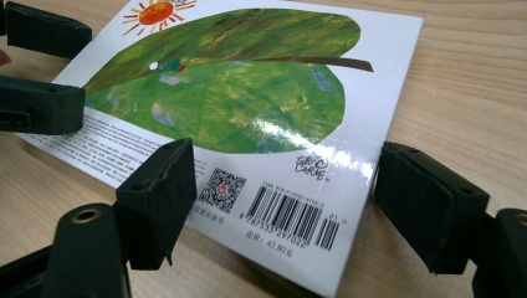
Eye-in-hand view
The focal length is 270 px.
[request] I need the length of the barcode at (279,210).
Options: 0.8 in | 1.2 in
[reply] 0.8 in
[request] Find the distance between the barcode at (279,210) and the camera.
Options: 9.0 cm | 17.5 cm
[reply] 9.0 cm
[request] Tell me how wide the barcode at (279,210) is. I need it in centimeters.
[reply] 1.2 cm.
